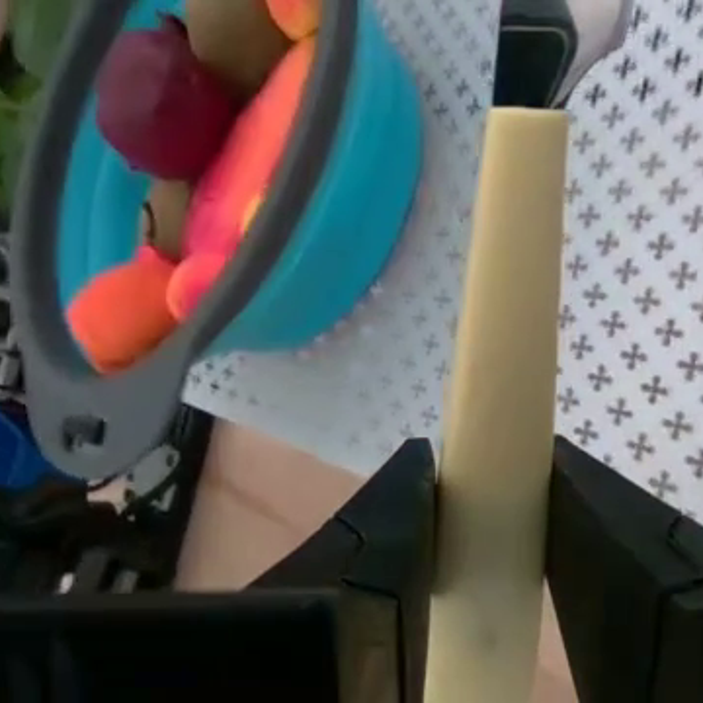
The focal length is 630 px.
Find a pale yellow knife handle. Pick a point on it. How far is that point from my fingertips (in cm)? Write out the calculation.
Where the fingertips would meet: pixel (480, 462), depth: about 10.9 cm
Pale yellow knife handle: pixel (500, 393), depth: about 9.2 cm
Forward = object depth - fingertip depth = 9.2 - 10.9 = -1.7 cm
Right of the fingertips: about 0.1 cm
Down from the fingertips: about -1.3 cm
Distance = sqrt(forward^2 + right^2 + down^2) = sqrt((-1.7)^2 + 0.1^2 + (-1.3)^2) = 2.1 cm
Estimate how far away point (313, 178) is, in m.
0.16
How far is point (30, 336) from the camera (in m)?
0.24
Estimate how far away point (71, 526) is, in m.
0.45
